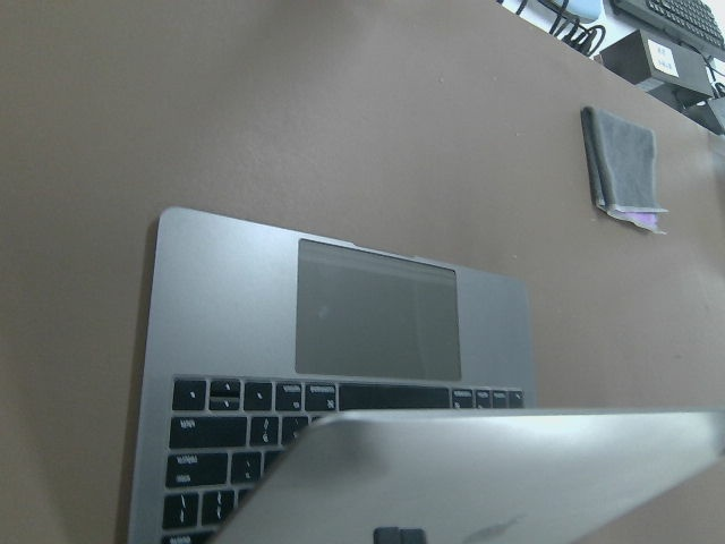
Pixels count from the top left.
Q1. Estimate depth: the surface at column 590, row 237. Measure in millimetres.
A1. ~545mm

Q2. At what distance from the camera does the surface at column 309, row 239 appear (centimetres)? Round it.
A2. ~34cm

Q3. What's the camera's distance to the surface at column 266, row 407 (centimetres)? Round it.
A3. ~30cm

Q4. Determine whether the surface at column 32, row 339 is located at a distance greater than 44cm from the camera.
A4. No

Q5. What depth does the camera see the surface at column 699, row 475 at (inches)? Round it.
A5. ~22in

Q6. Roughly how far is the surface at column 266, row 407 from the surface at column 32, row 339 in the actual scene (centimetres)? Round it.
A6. ~12cm

